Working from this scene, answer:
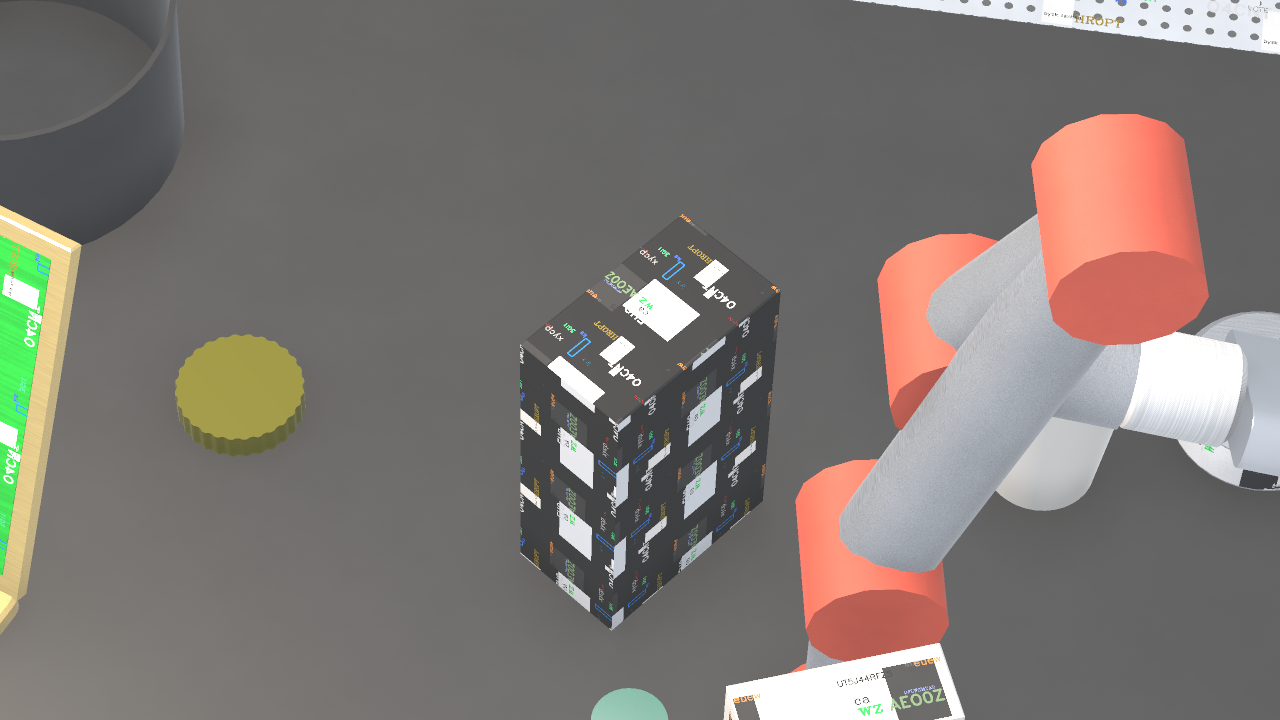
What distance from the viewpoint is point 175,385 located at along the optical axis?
6.360ft

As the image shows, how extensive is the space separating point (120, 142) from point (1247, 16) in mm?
1578

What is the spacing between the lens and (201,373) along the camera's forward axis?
6.320ft

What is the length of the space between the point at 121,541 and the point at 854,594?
40.4cm

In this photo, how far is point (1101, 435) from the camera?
1.858 metres

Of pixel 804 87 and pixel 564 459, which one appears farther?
pixel 804 87

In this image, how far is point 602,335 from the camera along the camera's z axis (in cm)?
175.5

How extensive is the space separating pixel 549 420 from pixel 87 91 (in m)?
0.387

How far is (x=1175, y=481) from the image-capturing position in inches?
75.58

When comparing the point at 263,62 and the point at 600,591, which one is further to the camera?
the point at 263,62

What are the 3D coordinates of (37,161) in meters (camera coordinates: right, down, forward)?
(-0.284, -0.094, 1.920)

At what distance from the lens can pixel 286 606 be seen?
1868mm

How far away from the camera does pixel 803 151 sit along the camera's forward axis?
2030 millimetres

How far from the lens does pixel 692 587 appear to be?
187.9cm

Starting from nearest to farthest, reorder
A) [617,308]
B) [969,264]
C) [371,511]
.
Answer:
[969,264] → [617,308] → [371,511]

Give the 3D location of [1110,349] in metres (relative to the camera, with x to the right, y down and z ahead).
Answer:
(0.187, -0.004, 1.617)

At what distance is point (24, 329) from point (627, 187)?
361 millimetres
